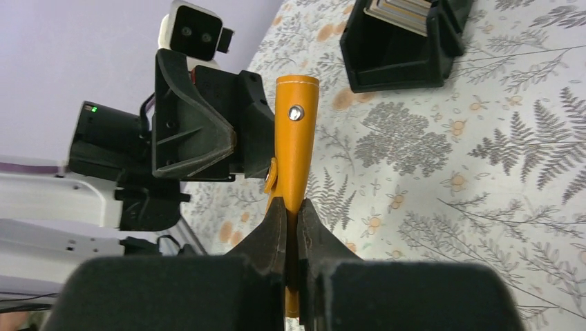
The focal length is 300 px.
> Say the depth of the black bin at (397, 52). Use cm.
40.0cm
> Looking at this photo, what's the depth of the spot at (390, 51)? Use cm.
40.8cm
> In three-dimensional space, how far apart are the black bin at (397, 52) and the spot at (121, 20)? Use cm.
55.5cm
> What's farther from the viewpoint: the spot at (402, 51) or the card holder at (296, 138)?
The spot at (402, 51)
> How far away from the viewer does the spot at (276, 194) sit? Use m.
0.134m
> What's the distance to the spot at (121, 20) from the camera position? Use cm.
60.6cm
